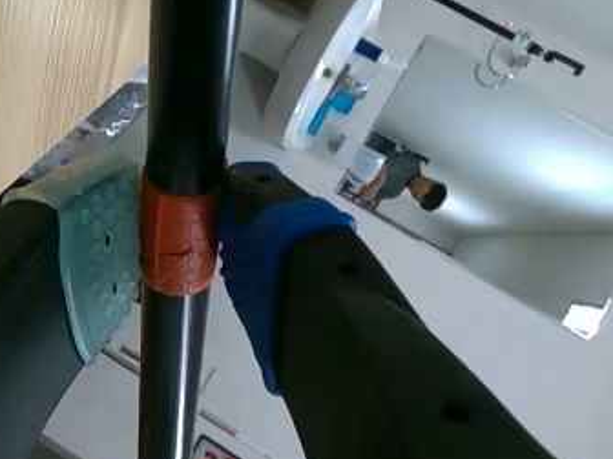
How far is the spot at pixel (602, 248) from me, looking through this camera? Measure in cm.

around 235.3cm

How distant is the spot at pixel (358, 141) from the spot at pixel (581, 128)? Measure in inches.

around 28.2in

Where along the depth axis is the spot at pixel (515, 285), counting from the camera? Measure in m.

around 2.352m

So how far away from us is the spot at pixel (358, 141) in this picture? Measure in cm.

around 233.6cm

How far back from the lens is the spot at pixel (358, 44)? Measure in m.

around 2.253m

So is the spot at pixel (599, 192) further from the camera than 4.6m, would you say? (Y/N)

N

